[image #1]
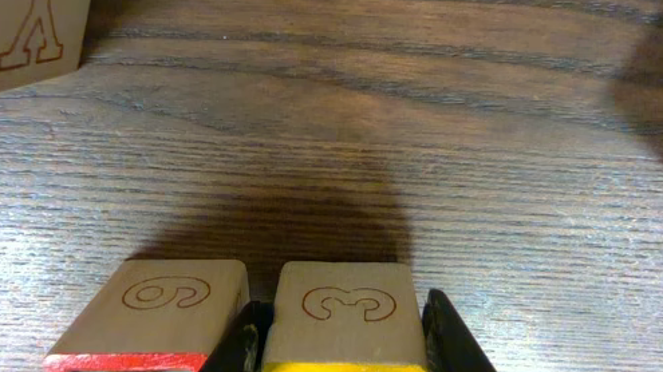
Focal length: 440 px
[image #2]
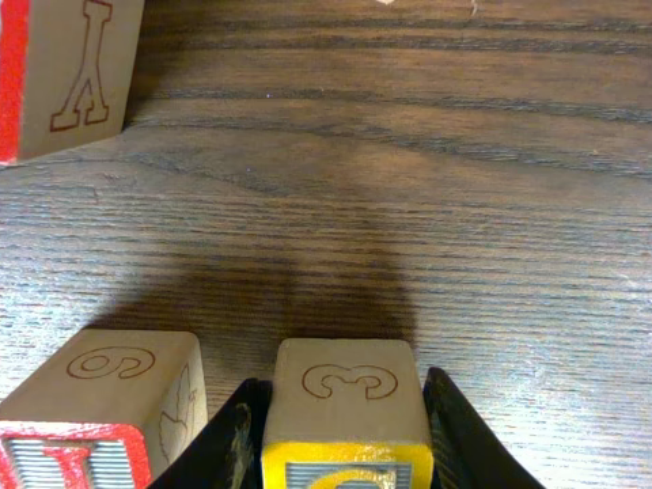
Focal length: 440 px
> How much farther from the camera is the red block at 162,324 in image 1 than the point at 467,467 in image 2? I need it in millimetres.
23 millimeters
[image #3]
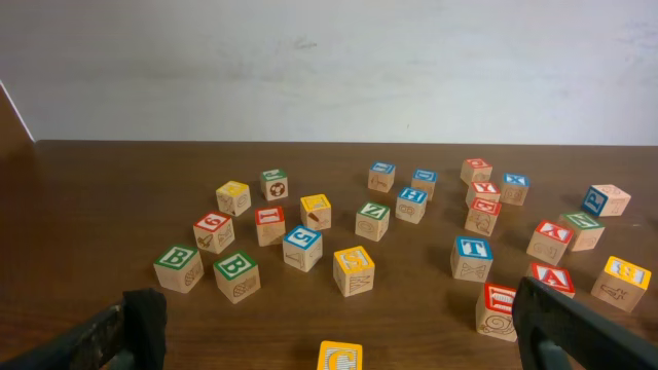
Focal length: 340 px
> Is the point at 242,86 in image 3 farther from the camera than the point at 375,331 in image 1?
Yes
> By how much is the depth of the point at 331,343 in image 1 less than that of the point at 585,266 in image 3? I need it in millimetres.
270 millimeters
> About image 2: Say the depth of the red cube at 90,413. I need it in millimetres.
~80 millimeters
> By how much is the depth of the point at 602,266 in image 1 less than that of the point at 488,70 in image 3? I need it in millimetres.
451 millimeters
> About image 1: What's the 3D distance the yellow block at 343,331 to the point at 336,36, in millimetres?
~56 millimeters
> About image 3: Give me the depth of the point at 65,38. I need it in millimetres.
~531 millimeters
